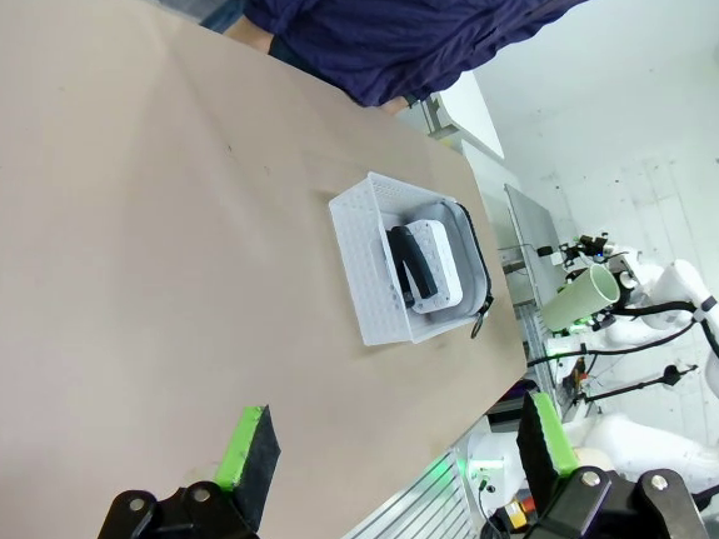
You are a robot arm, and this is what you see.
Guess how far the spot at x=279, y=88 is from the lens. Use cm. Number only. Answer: 56.5
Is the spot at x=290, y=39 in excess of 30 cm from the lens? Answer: Yes
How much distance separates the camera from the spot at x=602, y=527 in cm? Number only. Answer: 8.5
